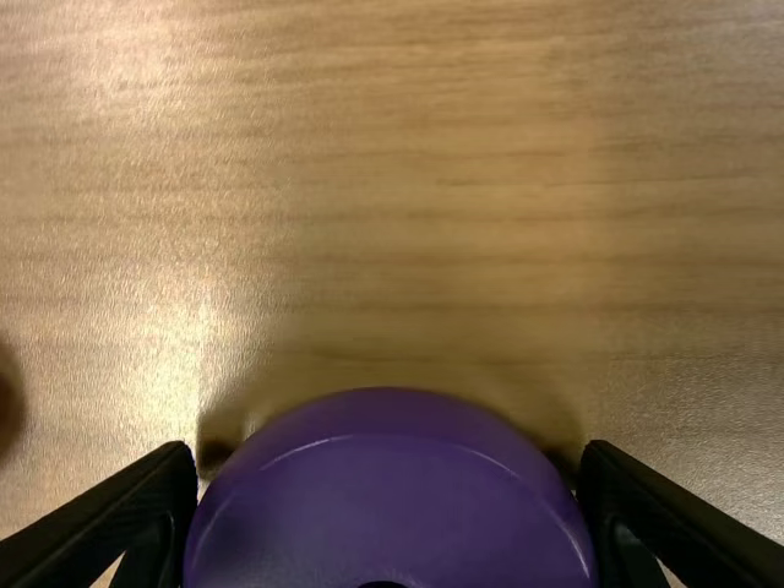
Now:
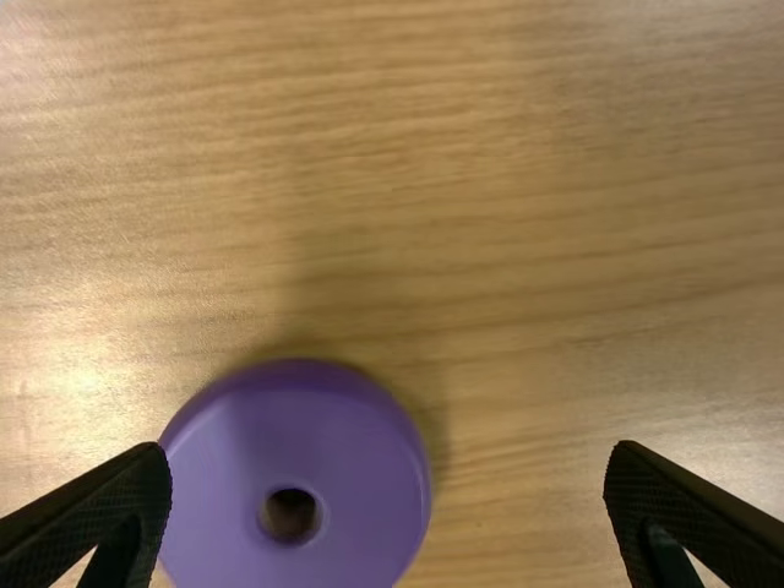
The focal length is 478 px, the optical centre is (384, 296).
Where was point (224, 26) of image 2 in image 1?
out of view
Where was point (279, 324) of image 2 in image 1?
[577, 275]
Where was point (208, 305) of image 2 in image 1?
[479, 238]
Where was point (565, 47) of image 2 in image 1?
out of view
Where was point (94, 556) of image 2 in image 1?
on the gripper
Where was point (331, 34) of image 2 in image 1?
out of view
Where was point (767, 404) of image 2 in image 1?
out of view
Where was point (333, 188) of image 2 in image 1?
[693, 72]
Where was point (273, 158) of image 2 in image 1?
[608, 21]
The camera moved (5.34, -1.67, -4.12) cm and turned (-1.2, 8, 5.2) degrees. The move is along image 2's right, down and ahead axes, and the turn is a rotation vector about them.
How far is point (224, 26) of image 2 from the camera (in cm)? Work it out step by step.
Same point in image 1: out of view, so can't triangulate
Depth by eye ~ 12.2 cm
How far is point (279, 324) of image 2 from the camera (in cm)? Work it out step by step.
Same point in image 1: (577, 275)
Lens distortion: small
With the camera's turn undone = (577, 275) rotated by (1.2, -8, -5.2) degrees = (500, 252)
Shift in x = 500 - 279 = 221 px
Pixels from centre = 500 - 384 = 116 px
Depth = (focal length * move right - pixels from centre * move ahead) / shift = (478 * 5.34 - 116 * (-4.12)) / 221 = (2552.52 - (-477.92)) / 221 = 3030.44 / 221 = 13.7 cm
